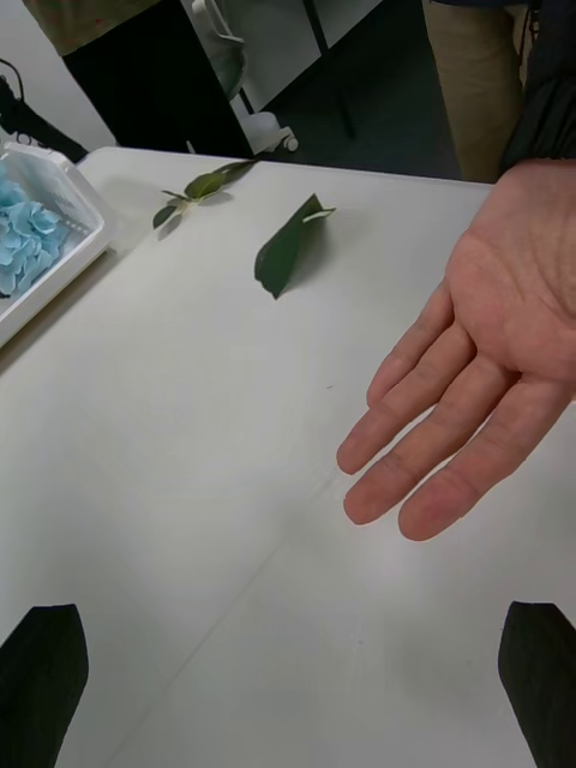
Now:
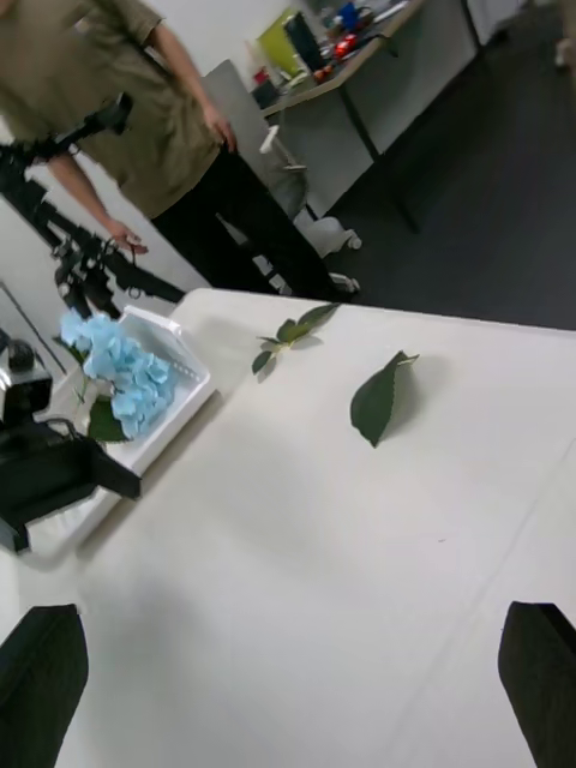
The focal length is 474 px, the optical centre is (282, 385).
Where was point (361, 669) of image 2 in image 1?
[233, 511]
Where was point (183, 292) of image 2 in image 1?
[87, 151]
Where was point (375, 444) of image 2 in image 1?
[276, 296]
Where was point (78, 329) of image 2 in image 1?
out of view
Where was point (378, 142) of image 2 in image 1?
[328, 32]
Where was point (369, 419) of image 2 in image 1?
[271, 268]
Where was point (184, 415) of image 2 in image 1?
[69, 269]
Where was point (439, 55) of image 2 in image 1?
out of view
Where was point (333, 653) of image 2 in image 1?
[205, 498]
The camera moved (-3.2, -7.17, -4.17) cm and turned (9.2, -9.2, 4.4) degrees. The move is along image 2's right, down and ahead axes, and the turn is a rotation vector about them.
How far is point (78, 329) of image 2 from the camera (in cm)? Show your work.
In image 1: out of view, so can't triangulate
Depth by eye: about 73.3 cm
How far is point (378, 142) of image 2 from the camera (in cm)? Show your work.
In image 1: (328, 32)
Lens distortion: too large to triangulate
Depth by eye: about 274.0 cm
